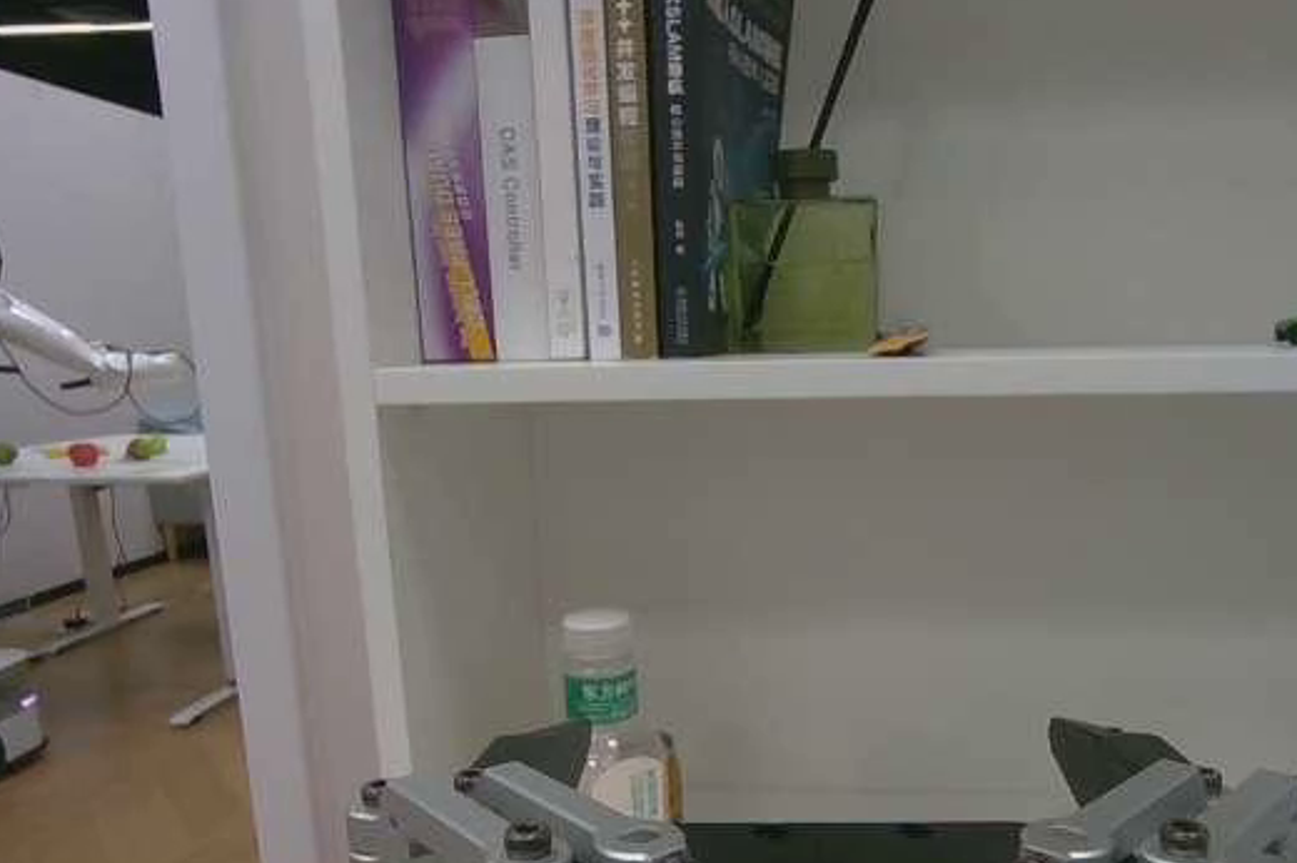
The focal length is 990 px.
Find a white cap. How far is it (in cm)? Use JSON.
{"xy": [599, 634], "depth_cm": 53.5}
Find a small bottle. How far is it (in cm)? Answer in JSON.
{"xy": [632, 766], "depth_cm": 54.2}
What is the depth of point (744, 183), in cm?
59.6
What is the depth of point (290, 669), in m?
0.79
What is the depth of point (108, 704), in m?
2.98
